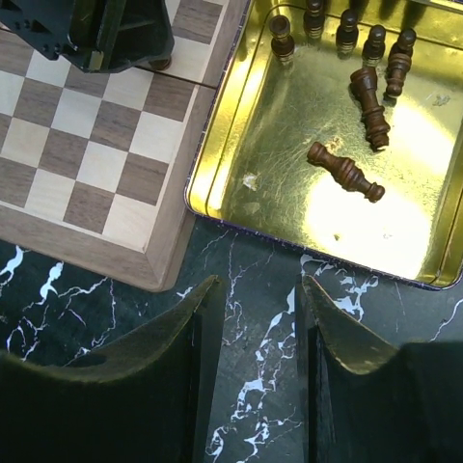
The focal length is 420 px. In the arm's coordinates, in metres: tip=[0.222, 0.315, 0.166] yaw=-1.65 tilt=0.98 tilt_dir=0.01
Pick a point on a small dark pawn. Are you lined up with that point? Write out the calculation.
Small dark pawn: pixel (279, 23)
Going straight down, the gripper lands at: (290, 282)
Offset right in the picture ≈ -0.002 m
Offset up in the picture ≈ 0.167 m
Picture right, in the arm's axes = (cos(yaw), sin(yaw)) = (cos(-1.65), sin(-1.65)) = (-0.079, -0.997)
Picture up, in the arm's axes = (-sin(yaw), cos(yaw)) = (0.997, -0.079)
Move = offset right × picture right + offset up × picture up = -0.002 × (-0.079, -0.997) + 0.167 × (0.997, -0.079) = (0.167, -0.011) m
Target = tip + move = (0.222, 0.315) + (0.167, -0.011) = (0.389, 0.304) m
Length of the move = √(0.167² + (-0.011)²) = 0.167 m
Lined up (within 0.02 m)? 0.167 ≥ 0.02, so no
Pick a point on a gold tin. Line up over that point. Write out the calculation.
Gold tin: pixel (287, 106)
Going straight down, the gripper lands at: (290, 282)
Offset right in the picture ≈ 0.000 m
Offset up in the picture ≈ 0.124 m
Picture right, in the arm's axes = (cos(yaw), sin(yaw)) = (cos(-1.65), sin(-1.65)) = (-0.079, -0.997)
Picture up, in the arm's axes = (-sin(yaw), cos(yaw)) = (0.997, -0.079)
Move = offset right × picture right + offset up × picture up = 0.000 × (-0.079, -0.997) + 0.124 × (0.997, -0.079) = (0.124, -0.010) m
Target = tip + move = (0.222, 0.315) + (0.124, -0.010) = (0.346, 0.305) m
Length of the move = √(0.124² + (-0.010)²) = 0.124 m
Lined up before the move (within 0.02 m)? 0.124 ≥ 0.02, so no
